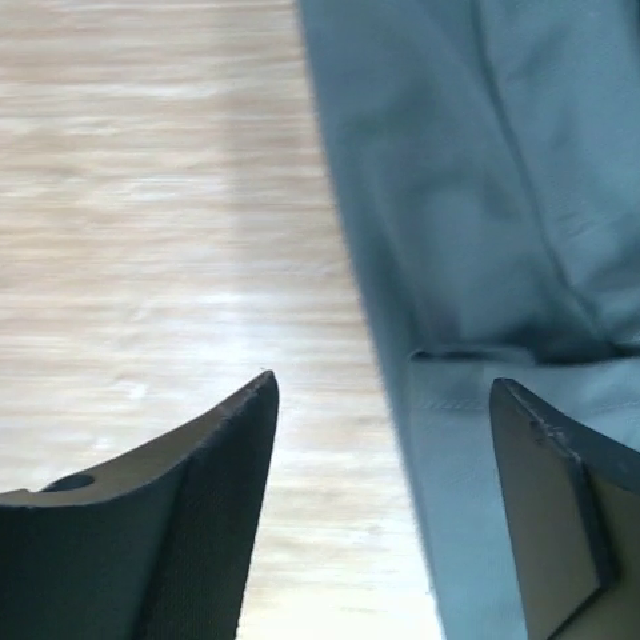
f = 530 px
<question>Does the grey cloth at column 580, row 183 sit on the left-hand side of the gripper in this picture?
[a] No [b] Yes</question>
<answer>[a] No</answer>
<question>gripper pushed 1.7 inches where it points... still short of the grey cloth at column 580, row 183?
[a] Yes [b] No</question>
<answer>[a] Yes</answer>
